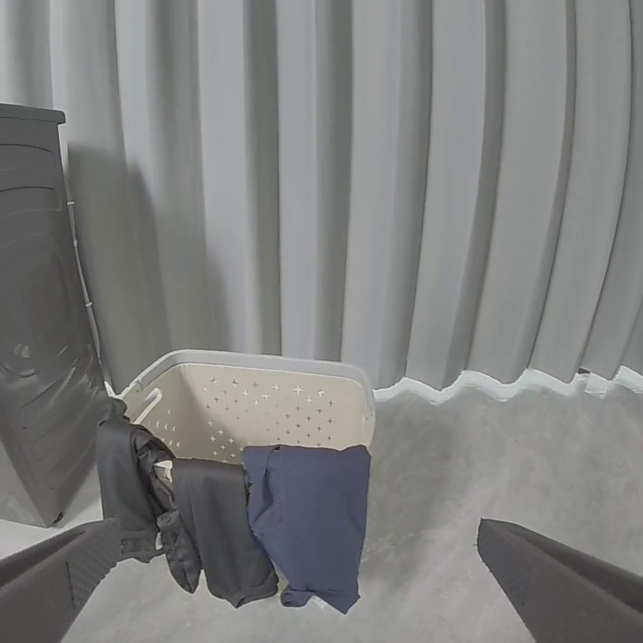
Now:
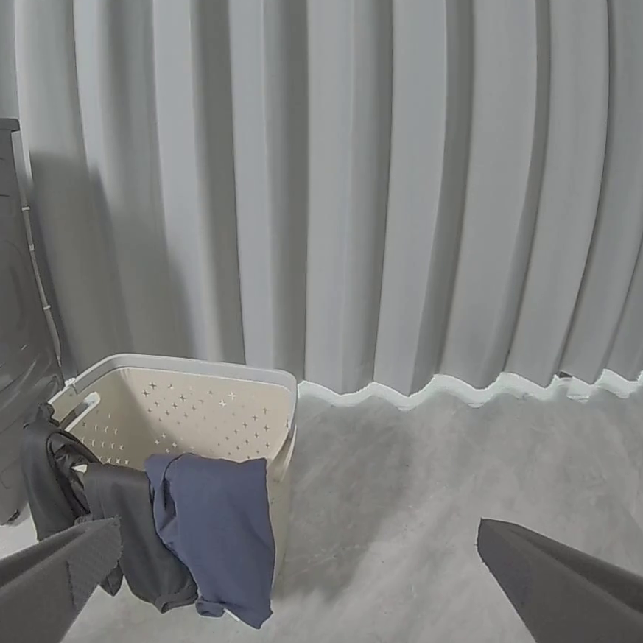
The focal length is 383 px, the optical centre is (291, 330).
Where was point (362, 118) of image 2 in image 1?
[405, 123]
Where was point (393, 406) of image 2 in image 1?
[426, 401]
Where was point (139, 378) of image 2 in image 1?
[200, 374]
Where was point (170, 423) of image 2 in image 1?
[229, 419]
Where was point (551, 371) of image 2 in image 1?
[573, 367]
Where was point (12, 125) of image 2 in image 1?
[58, 117]
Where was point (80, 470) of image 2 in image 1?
[165, 466]
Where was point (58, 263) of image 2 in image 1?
[95, 259]
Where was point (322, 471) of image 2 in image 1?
hidden
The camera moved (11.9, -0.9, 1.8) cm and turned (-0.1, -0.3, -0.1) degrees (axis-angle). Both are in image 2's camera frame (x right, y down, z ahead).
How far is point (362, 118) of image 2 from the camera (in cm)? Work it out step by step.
Match in image 1: (405, 123)
Lens distortion: too large to triangulate
Depth by eye ≈ 83.3 cm
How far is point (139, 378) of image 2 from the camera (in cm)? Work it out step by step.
Match in image 1: (200, 374)
Lens distortion: too large to triangulate
Depth by eye ≈ 69.9 cm
